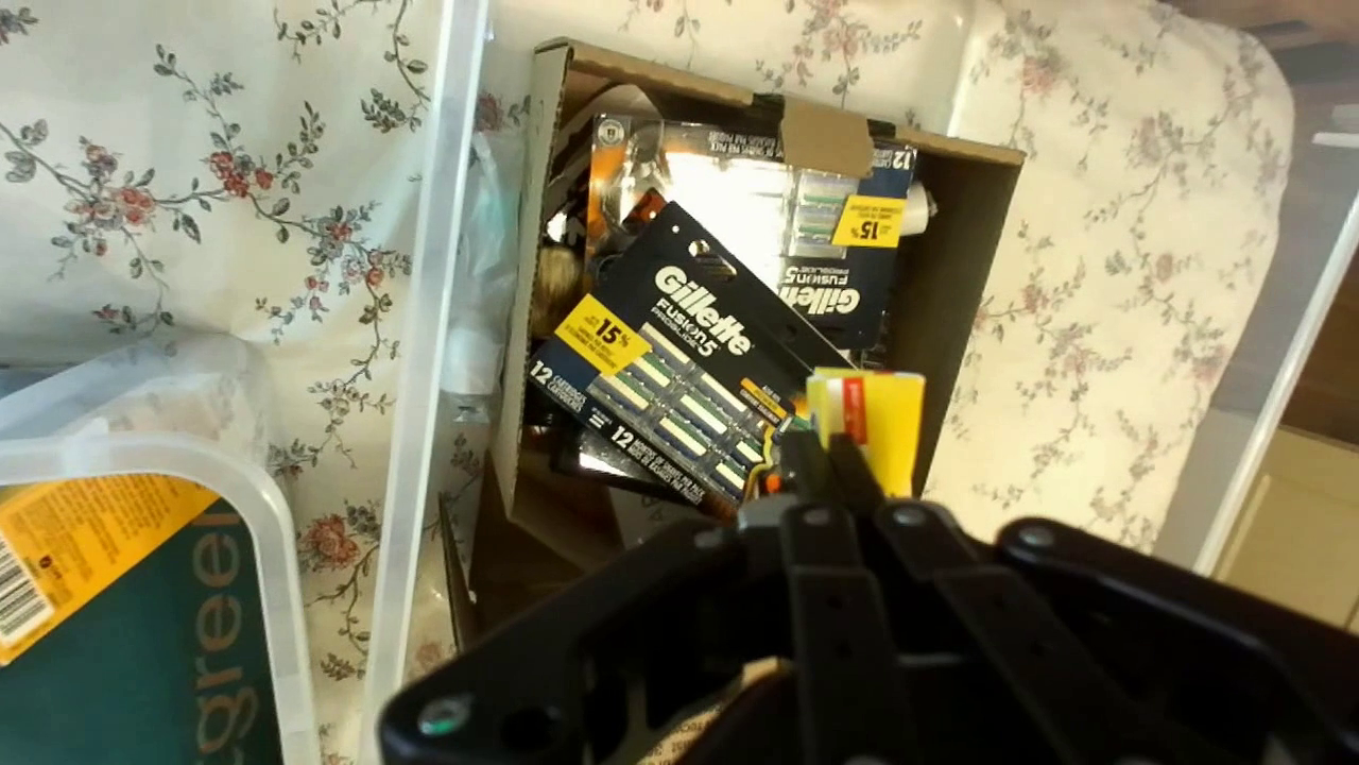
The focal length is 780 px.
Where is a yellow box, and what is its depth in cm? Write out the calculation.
Position in the image: (897, 425)
Endpoints: (816, 425), (918, 437)
Size in pixels = √((918 - 816)² + (437 - 425)²) = 103 px
True size ≈ 2.2 cm
Depth = focal length × true size / size in pixels = 780 × 2.2 / 103 = 16.7 cm
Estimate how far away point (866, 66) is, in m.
0.520
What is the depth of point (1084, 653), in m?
0.088
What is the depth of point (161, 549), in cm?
37.1
